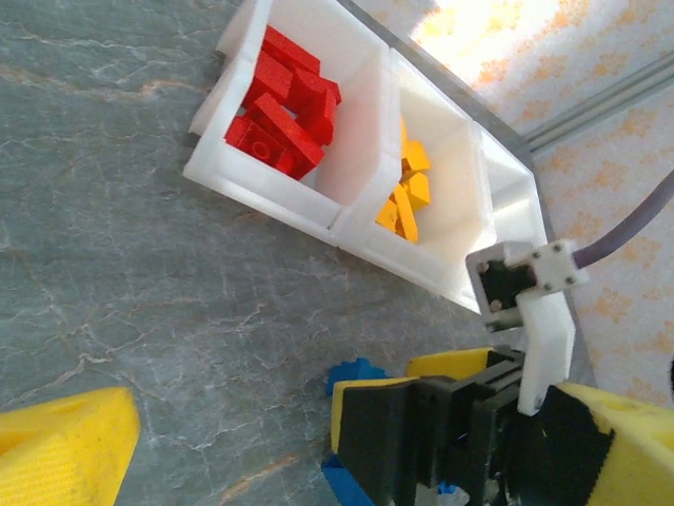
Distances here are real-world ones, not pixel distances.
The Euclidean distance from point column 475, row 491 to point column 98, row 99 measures 292 mm.
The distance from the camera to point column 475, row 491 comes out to 165 mm.
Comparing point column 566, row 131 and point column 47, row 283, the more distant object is point column 566, row 131.
